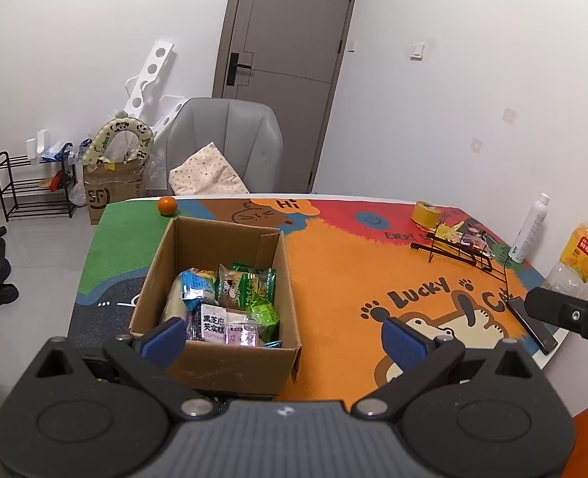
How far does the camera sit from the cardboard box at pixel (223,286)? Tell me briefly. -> Roughly 367 mm from the viewpoint.
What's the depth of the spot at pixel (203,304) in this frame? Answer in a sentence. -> The depth is 321 mm.
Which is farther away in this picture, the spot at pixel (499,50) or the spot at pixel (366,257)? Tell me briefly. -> The spot at pixel (499,50), I'd say.
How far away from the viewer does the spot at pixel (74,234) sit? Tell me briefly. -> Around 1535 mm.
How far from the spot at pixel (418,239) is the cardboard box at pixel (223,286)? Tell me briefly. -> Somewhere around 539 mm.
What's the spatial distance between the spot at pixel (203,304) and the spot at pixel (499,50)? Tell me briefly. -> About 1317 mm apart.
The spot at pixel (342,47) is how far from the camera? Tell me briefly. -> Maybe 1861 mm.
